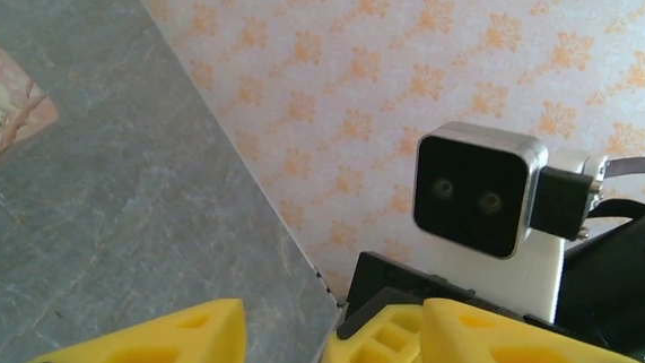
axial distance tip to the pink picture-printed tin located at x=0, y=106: 0.212 meters
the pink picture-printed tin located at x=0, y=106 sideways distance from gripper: left: 0.227 meters
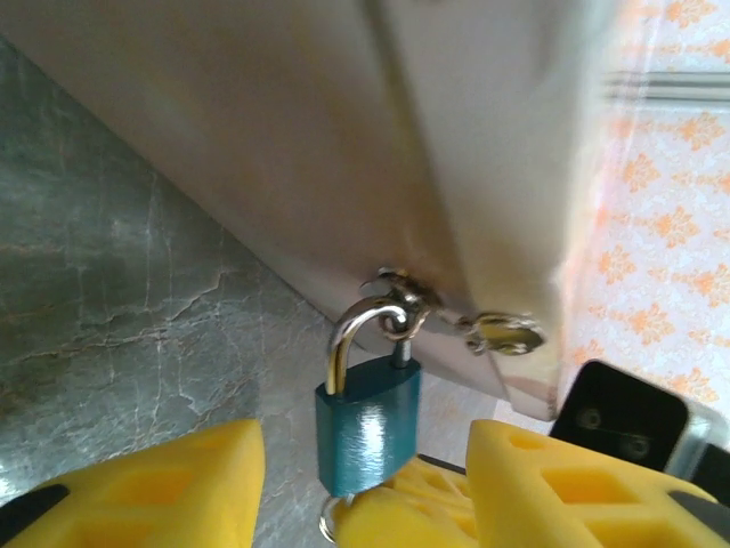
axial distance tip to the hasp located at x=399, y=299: 0.007 meters
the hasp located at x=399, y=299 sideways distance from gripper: right: 0.006 meters
